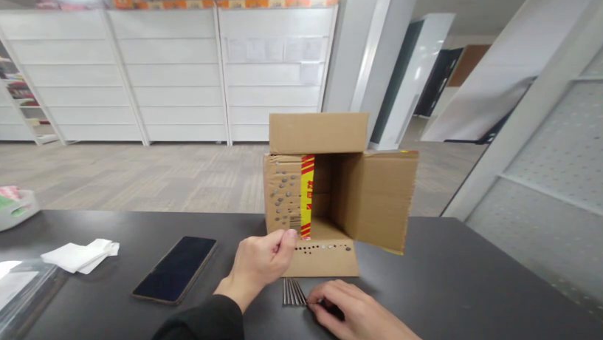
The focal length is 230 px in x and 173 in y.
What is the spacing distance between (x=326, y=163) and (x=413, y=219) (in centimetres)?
32.0

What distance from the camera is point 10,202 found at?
1.363ft

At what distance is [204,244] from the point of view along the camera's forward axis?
1.297ft

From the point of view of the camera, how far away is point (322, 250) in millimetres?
395

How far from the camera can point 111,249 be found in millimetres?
363

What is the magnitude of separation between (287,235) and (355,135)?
22.3cm

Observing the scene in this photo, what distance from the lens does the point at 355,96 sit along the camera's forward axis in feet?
10.077

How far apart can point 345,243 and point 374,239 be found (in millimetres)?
54

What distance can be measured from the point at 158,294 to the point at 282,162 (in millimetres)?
329

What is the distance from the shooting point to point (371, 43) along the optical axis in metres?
2.814

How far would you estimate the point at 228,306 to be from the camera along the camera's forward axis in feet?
0.772

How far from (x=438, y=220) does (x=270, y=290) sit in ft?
1.594

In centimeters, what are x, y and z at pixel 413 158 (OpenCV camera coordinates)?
(14.5, -1.7, 35.1)

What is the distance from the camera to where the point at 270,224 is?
1.278 feet

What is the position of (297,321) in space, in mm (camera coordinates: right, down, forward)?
(-4, 277, 289)

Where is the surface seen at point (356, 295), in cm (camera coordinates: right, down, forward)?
(6.8, 20.5, 27.7)

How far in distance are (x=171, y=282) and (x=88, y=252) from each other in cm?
18.9

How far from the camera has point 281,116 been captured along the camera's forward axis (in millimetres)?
365
